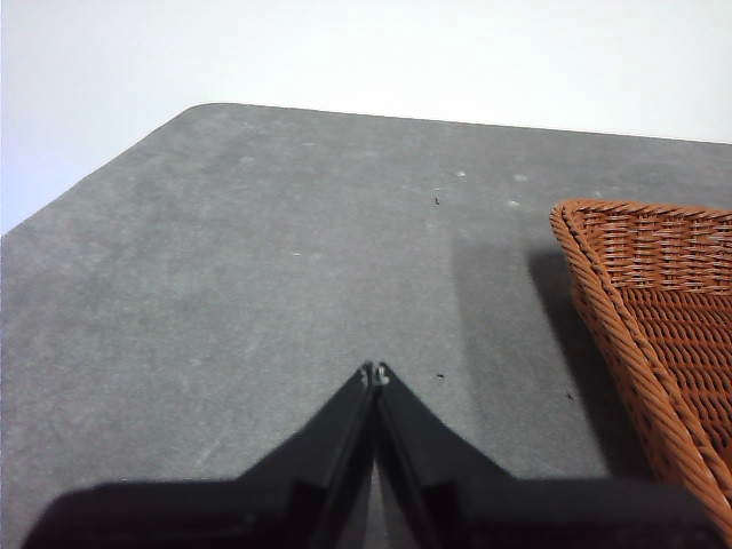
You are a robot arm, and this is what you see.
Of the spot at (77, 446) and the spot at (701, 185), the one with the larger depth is the spot at (701, 185).
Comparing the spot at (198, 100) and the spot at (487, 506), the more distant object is the spot at (198, 100).
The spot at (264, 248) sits 16 in from the camera.
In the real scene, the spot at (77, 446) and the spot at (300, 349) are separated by 5 in, point to point.
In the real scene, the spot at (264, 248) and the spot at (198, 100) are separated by 17 in, point to point.
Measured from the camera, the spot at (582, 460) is 10 in away.
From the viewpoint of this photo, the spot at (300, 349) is 12 in away.
